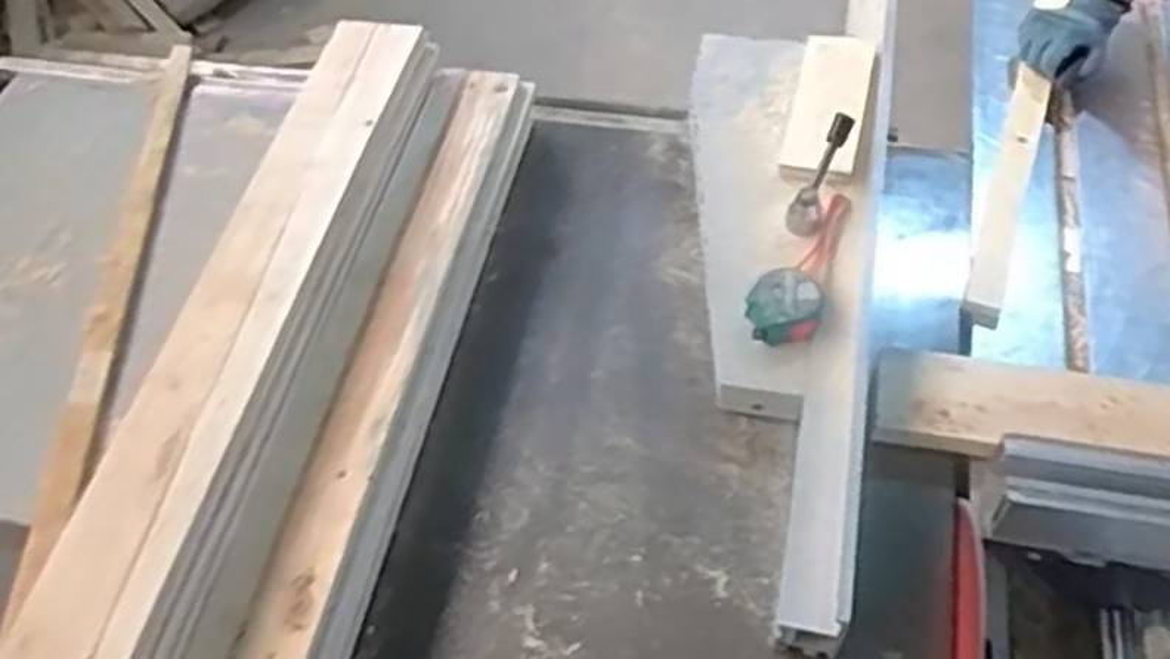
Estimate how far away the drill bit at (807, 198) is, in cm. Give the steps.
Opposite edges: (838, 112), (796, 235)
Actual span ≈ 12.3 cm
Span in pixels = √((838 − 796)² + (235 − 112)²) = 130 px
Focal length ≈ 1060 px
Depth = focal length × actual span ÷ span in pixels = 1060 × 12.3 ÷ 130 = 100.3 cm
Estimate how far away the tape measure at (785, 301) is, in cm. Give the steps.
Opposite edges: (745, 303), (825, 303)
Actual span ≈ 7.0 cm
Span in pixels = 825 − 745 = 80 px
Depth = focal length × actual span ÷ span in pixels = 1060 × 7.0 ÷ 80 = 92.8 cm
